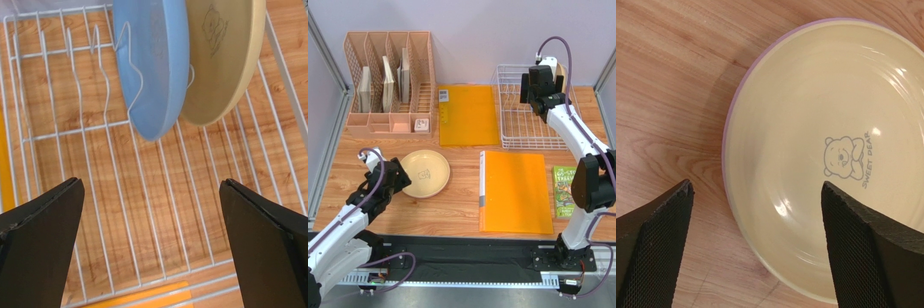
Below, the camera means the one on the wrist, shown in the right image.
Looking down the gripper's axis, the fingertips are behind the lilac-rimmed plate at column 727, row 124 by 4.4 centimeters.
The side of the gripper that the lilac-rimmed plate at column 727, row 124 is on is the left.
